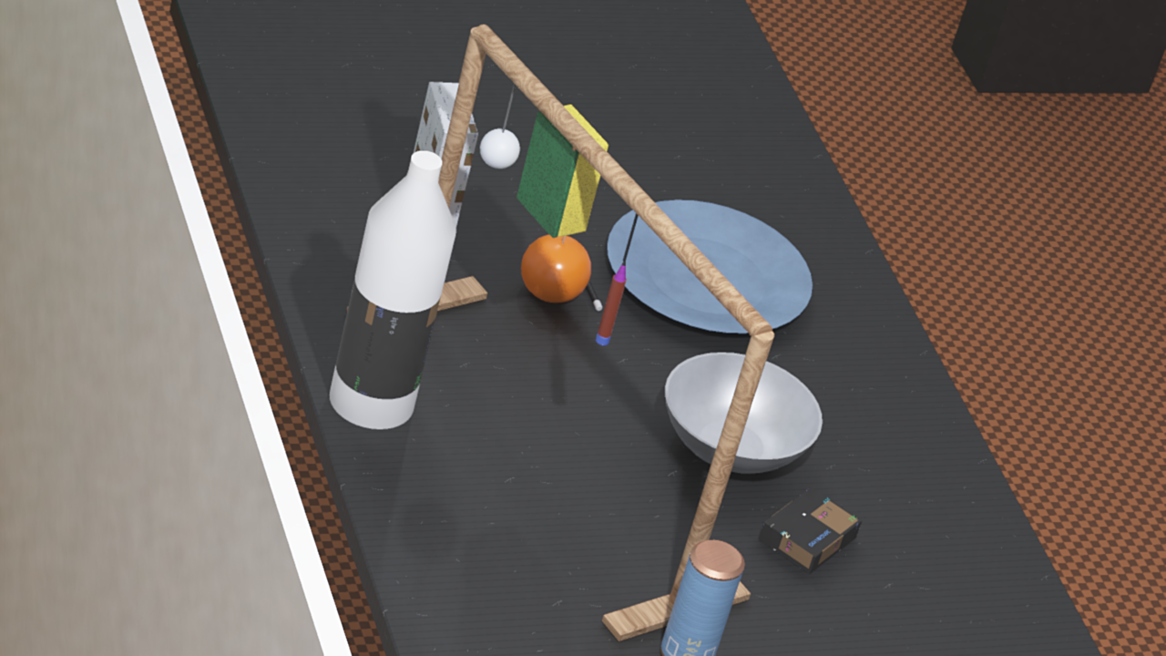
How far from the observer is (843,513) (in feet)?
11.547

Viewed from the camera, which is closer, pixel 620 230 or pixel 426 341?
pixel 426 341

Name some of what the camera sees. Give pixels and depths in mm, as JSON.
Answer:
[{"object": "ball", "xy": [499, 148], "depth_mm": 3453}, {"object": "can", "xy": [703, 599], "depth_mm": 3260}]

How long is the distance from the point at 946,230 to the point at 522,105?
51.61 inches

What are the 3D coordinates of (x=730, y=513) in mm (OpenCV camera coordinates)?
(151, 190, 3521)

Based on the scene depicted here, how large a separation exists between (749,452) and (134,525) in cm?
73.0

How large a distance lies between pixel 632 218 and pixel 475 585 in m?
0.641

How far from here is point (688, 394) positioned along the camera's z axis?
11.864 feet

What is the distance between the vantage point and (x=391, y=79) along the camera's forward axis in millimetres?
3992

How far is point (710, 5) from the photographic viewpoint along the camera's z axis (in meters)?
4.262

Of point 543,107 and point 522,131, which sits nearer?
point 543,107

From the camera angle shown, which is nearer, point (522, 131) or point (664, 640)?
point (664, 640)

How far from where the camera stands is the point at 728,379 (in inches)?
143.31

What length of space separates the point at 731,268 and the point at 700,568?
26.26 inches

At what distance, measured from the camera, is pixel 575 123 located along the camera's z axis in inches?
131.91

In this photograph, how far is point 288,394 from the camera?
4.547m

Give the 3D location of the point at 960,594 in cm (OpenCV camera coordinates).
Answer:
(38.4, 27.1, 349.9)

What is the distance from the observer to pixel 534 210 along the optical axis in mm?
3443
